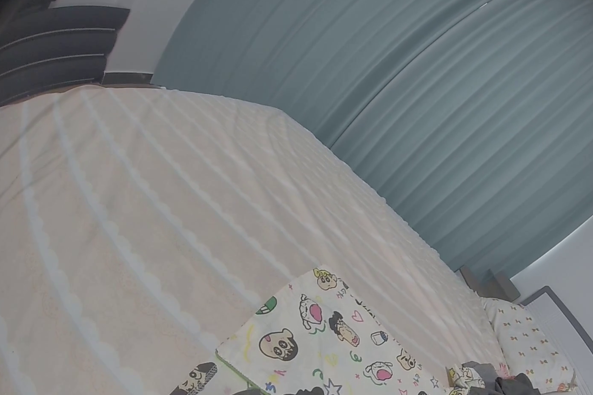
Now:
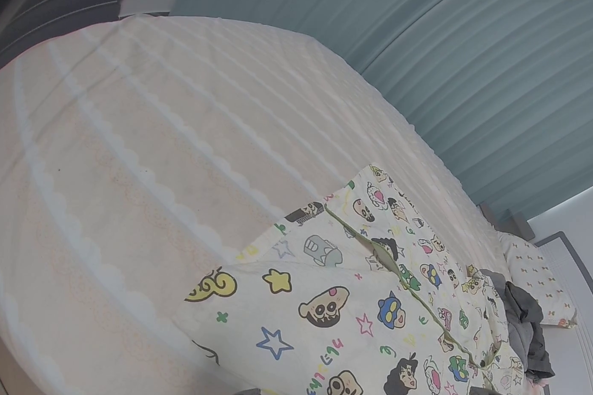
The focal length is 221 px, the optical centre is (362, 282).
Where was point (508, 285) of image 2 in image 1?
[498, 381]
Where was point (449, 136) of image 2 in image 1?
[424, 203]
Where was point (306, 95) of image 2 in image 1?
[244, 185]
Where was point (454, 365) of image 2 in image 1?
out of view
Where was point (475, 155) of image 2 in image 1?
[450, 221]
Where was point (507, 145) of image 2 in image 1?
[482, 206]
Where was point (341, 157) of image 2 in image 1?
[271, 273]
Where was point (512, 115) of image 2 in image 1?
[484, 176]
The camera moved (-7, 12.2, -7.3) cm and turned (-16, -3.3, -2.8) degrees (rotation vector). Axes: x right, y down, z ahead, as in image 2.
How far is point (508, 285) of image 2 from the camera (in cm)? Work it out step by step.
Match in image 1: (498, 381)
Lens distortion: too large to triangulate
Depth by eye ≈ 58.1 cm
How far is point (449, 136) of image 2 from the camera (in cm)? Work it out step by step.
Match in image 1: (424, 203)
Lens distortion: too large to triangulate
Depth by eye ≈ 126.6 cm
